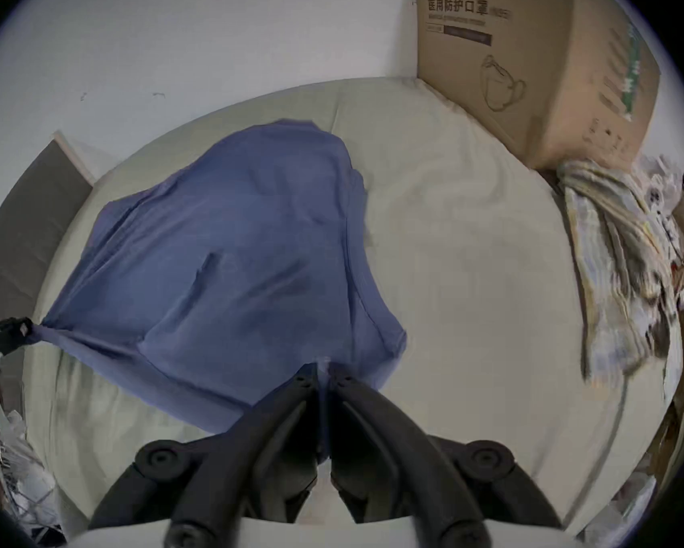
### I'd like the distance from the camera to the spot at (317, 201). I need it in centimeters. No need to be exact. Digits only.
26

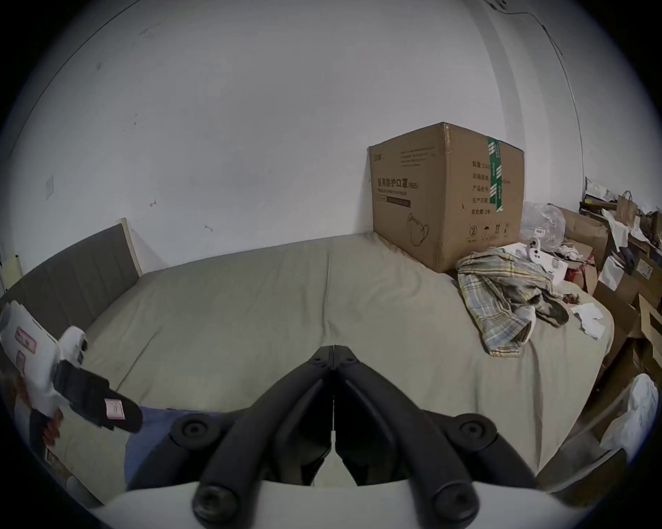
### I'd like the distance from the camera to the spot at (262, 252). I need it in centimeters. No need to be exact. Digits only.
96

